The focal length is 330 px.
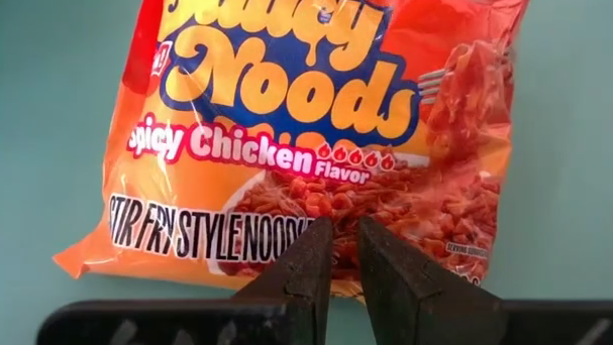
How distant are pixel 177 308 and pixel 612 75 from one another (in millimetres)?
195

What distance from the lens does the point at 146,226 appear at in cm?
10.0

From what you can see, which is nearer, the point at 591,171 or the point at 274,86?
the point at 274,86

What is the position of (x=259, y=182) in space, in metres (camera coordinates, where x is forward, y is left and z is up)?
(0.099, 0.014, -0.003)

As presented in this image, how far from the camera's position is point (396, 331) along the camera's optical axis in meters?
0.069

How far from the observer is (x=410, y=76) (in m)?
0.096

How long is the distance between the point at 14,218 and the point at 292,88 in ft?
0.352

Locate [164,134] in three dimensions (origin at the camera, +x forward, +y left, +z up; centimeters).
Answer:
(9.8, 4.2, 1.1)

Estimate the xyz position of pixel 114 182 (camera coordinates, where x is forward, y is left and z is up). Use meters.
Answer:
(0.102, 0.059, -0.003)

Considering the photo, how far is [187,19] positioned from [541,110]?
0.143m

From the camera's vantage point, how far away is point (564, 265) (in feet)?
0.398

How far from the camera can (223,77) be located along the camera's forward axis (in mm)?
97

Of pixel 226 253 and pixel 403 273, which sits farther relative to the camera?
pixel 226 253

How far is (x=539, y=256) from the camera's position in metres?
0.122

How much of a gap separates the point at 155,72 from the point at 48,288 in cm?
8.3

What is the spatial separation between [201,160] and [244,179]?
0.014 m

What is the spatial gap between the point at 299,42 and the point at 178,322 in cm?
8.3

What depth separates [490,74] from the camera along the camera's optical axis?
0.319ft

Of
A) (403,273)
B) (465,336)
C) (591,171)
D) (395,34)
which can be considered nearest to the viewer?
(465,336)

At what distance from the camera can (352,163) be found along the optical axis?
0.099 m

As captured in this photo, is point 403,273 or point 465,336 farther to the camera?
point 403,273

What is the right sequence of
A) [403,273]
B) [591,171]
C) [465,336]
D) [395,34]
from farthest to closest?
[591,171] → [395,34] → [403,273] → [465,336]

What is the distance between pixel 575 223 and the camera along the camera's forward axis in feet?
0.410
